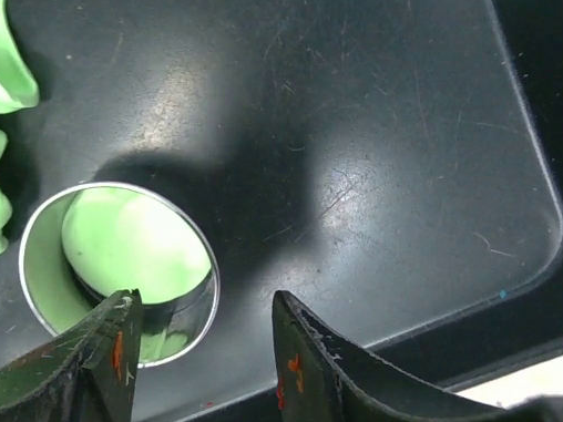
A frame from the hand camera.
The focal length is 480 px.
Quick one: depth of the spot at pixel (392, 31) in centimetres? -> 17.2 cm
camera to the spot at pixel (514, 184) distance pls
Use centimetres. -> 18.8 cm
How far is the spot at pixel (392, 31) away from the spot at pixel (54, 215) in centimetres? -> 13.7 cm
